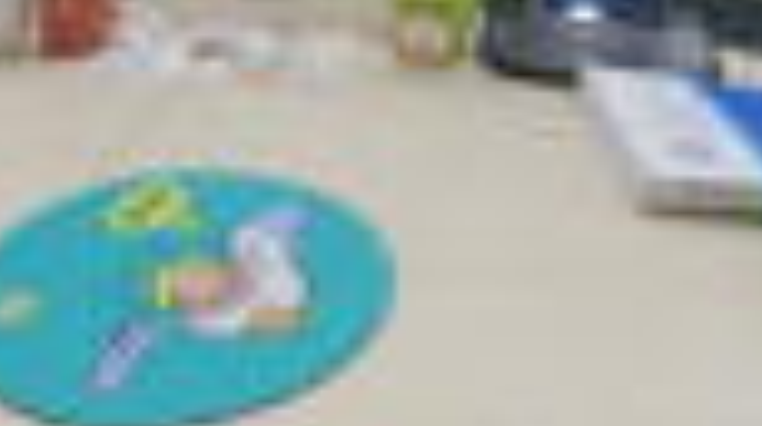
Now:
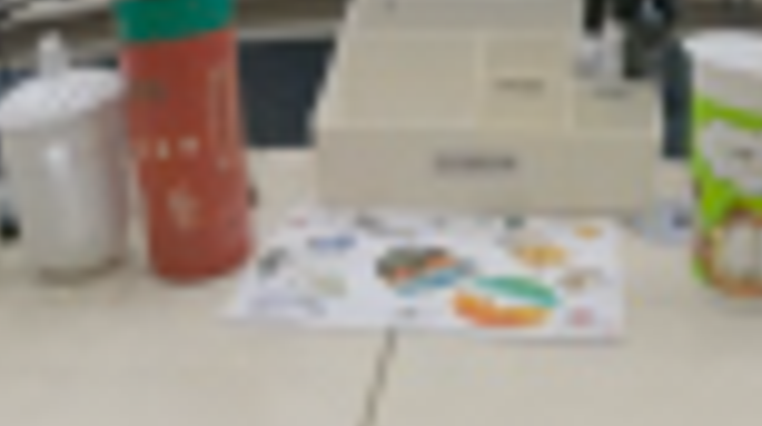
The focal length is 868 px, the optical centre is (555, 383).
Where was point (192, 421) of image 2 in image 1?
[49, 116]
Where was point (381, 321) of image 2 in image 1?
[177, 74]
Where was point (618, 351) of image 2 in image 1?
[321, 91]
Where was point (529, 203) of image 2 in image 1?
[300, 18]
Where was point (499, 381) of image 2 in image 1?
[238, 100]
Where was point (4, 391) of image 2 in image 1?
out of view
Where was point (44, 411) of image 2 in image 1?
out of view
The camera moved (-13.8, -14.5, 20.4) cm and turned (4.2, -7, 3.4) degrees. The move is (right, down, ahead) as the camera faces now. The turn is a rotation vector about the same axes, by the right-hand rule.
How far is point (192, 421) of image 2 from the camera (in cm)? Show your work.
In image 1: (49, 116)
Lens distortion: too large to triangulate
Estimated depth ≈ 36.2 cm
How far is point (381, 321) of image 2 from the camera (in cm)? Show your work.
In image 1: (177, 74)
Lens distortion: too large to triangulate
Estimated depth ≈ 43.6 cm
